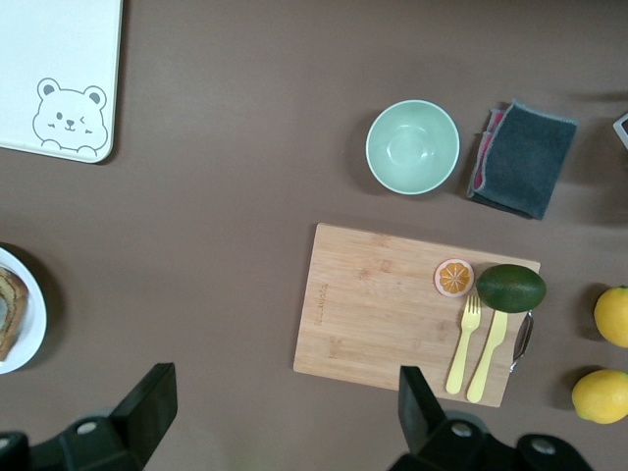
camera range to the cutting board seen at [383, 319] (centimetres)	57.2
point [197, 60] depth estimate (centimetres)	54.0
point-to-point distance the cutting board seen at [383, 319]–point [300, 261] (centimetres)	15.2
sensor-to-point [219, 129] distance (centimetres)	55.4
